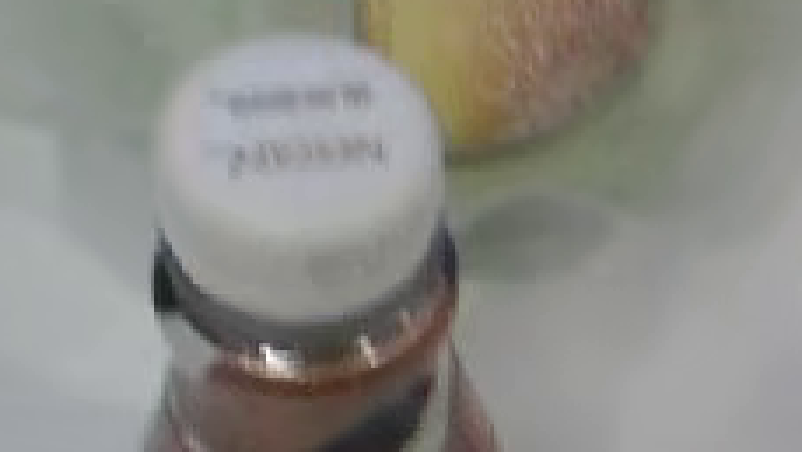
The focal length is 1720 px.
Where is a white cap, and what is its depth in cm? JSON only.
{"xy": [302, 152], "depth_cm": 19.0}
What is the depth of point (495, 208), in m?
0.387
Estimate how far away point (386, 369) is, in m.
0.214
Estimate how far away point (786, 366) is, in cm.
38.4
